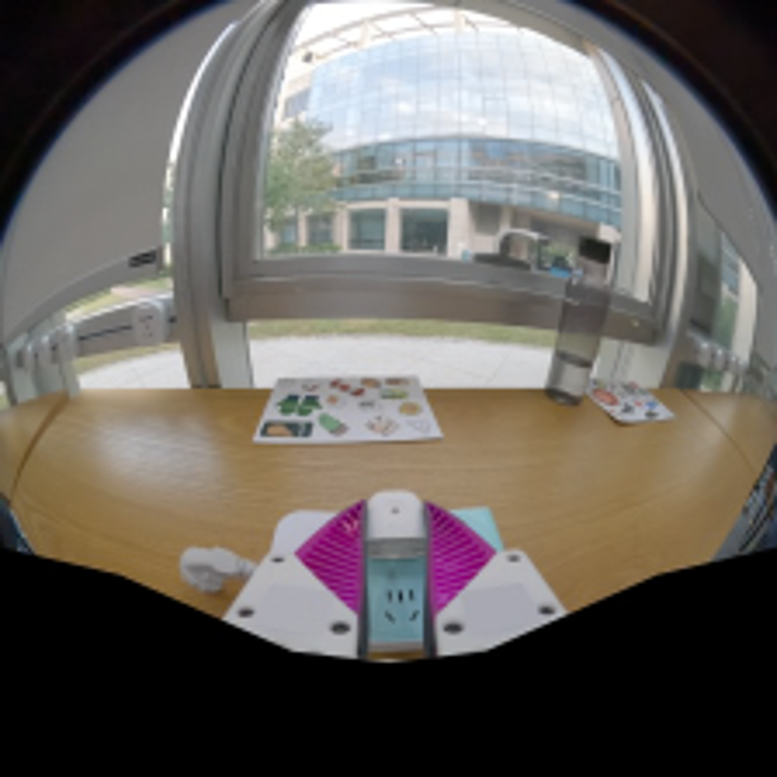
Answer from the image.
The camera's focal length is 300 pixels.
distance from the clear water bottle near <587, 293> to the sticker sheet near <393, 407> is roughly 31.3 centimeters
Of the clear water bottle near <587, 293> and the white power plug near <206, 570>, the clear water bottle is taller.
